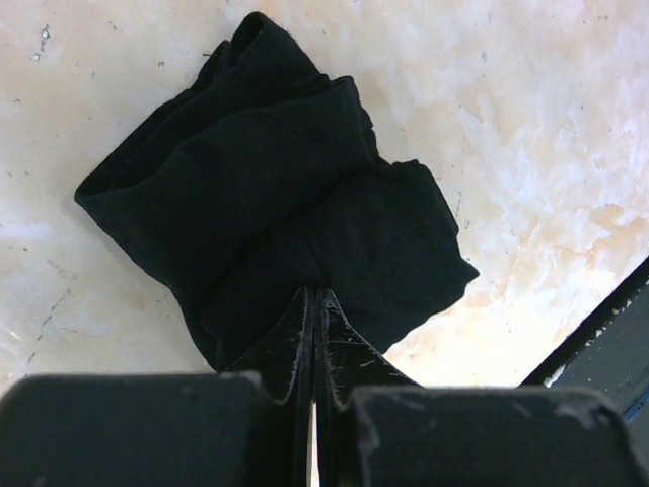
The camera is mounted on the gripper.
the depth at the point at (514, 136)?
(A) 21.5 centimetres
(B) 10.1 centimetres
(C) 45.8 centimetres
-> A
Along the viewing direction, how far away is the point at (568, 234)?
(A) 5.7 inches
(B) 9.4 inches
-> B
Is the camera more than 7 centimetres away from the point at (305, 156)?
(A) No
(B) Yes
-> B
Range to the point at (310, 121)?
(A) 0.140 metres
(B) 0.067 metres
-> A
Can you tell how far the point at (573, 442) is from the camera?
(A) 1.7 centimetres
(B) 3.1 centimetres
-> B
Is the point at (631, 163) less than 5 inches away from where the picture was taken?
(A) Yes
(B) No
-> B
